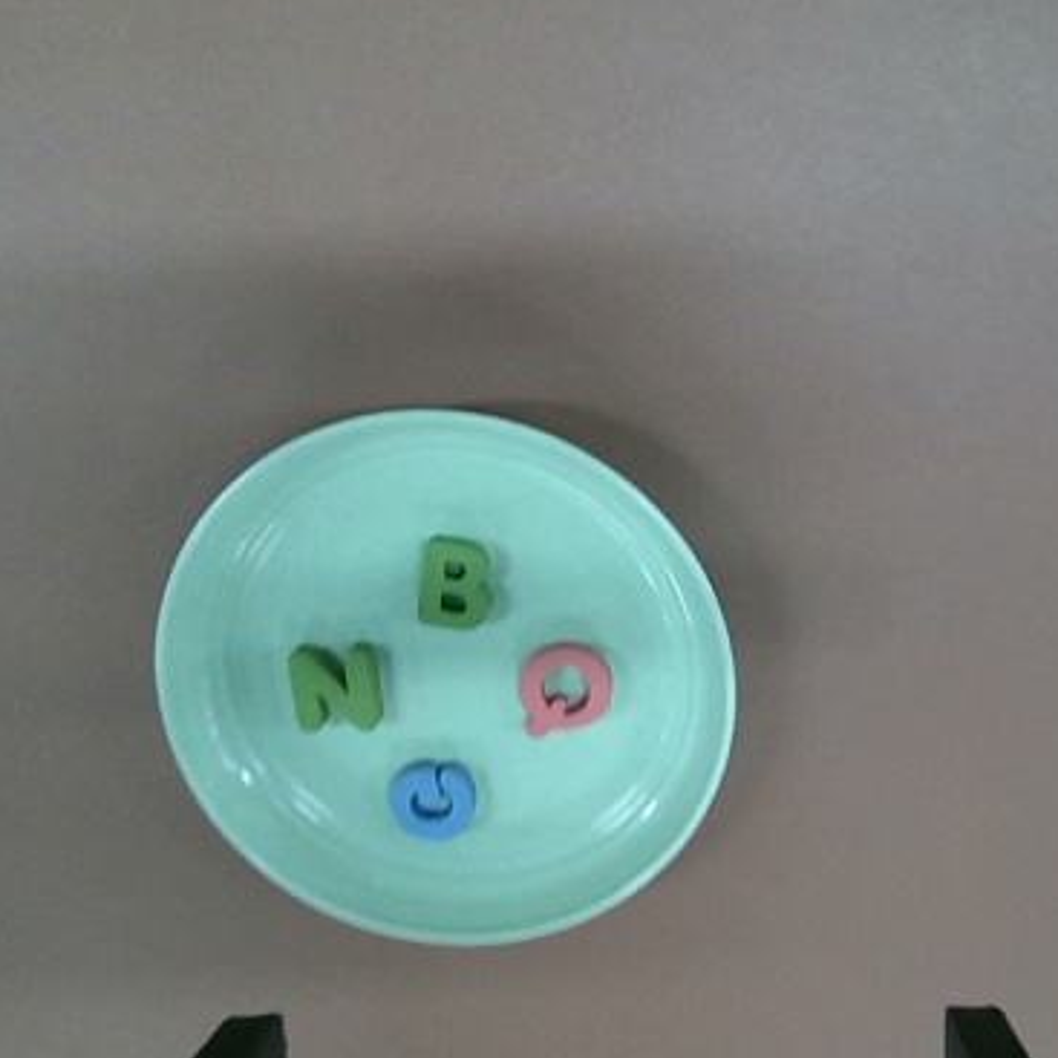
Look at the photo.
What distance is the green plate from the camera at? I need it in centimetres.

38.9 centimeters

Judging by the image, how wide do you think the green plate is? I need it in centimetres.

19.6 centimeters

